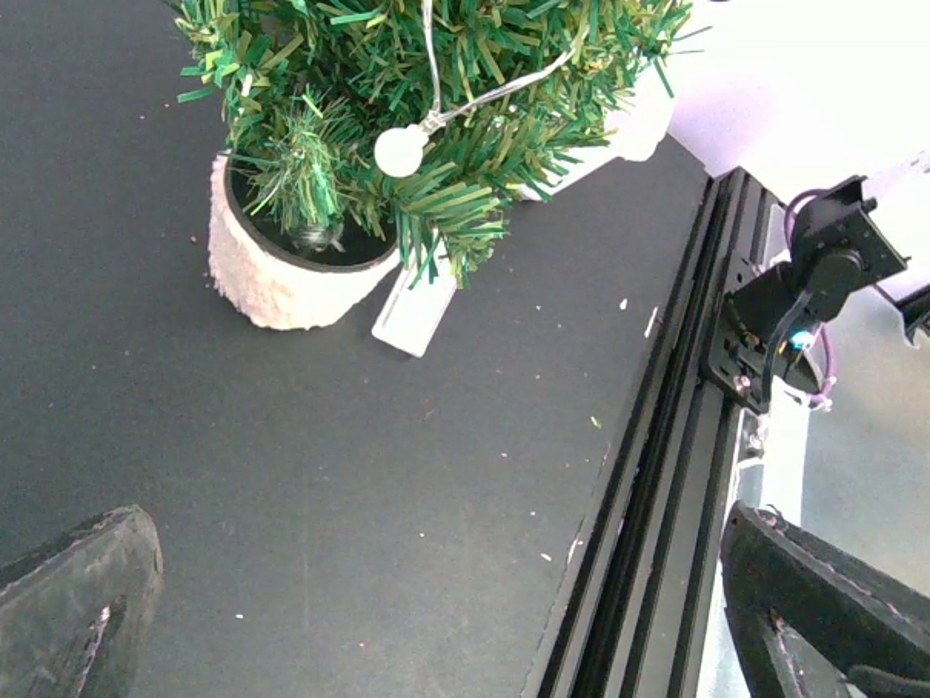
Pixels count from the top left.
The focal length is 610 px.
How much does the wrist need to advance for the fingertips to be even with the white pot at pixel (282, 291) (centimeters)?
About 20.8 cm
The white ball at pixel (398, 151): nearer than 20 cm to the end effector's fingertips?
Yes
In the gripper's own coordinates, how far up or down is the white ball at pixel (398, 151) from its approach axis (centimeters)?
Up by 4.0 cm
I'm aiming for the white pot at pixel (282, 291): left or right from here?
Left
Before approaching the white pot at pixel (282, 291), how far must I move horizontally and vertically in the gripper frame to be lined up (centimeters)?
Left by 8.2 cm, down by 4.0 cm
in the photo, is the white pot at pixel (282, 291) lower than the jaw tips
No
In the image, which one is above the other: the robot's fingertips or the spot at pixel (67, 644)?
The robot's fingertips
